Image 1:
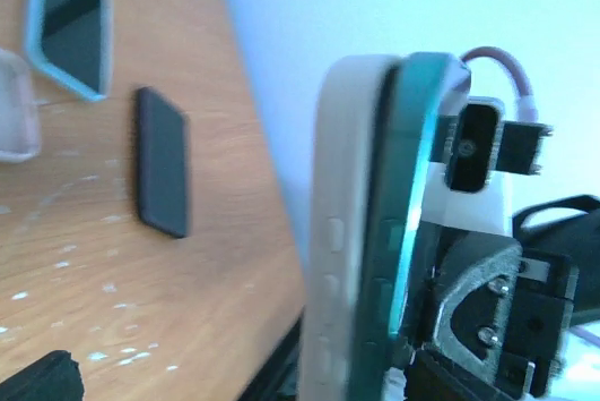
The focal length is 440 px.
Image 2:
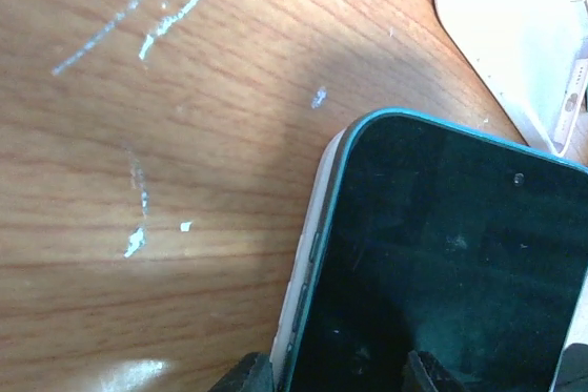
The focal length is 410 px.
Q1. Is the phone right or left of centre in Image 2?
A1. right

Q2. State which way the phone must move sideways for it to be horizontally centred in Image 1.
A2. right

